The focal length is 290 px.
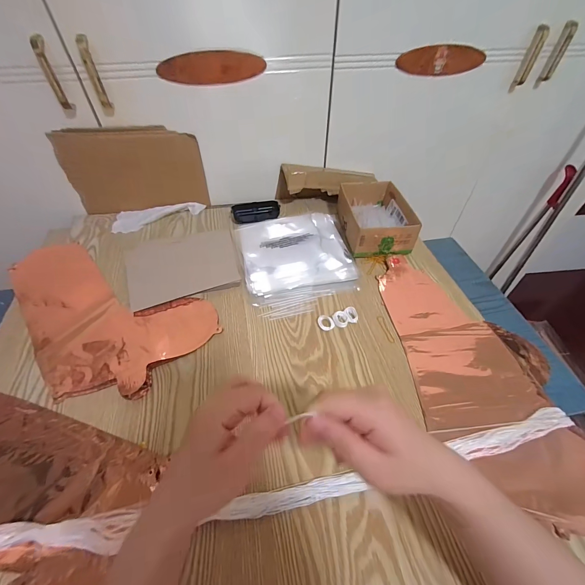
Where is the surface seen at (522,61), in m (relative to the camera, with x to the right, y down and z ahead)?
(0.510, -0.513, 0.651)

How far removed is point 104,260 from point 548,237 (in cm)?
259.9

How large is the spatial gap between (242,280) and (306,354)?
0.19 metres

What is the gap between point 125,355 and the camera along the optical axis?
445 mm

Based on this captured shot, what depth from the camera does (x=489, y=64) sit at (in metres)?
0.69

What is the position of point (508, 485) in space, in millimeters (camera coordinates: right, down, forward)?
(263, 235, 357)

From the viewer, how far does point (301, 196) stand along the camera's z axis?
74.8 centimetres

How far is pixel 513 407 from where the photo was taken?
40.6 cm

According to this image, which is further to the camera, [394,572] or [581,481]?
[581,481]

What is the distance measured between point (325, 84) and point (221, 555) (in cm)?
78.4

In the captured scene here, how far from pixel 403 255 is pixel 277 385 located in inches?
14.68

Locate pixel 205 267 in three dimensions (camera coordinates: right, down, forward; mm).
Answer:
(-172, -50, 578)

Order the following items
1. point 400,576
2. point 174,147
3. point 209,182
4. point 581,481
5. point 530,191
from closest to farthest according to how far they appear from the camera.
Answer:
point 400,576 < point 581,481 < point 174,147 < point 209,182 < point 530,191

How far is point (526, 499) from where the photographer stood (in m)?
0.35

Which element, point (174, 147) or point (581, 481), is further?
point (174, 147)

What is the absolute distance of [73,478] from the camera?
1.118ft

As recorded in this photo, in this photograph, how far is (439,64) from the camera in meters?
0.61

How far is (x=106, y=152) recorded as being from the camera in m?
0.63

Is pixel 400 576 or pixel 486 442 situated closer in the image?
pixel 400 576

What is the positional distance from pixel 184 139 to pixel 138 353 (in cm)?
45.7

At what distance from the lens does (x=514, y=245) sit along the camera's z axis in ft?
3.48

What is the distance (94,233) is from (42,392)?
1.229ft

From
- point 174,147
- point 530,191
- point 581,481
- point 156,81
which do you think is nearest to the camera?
point 581,481
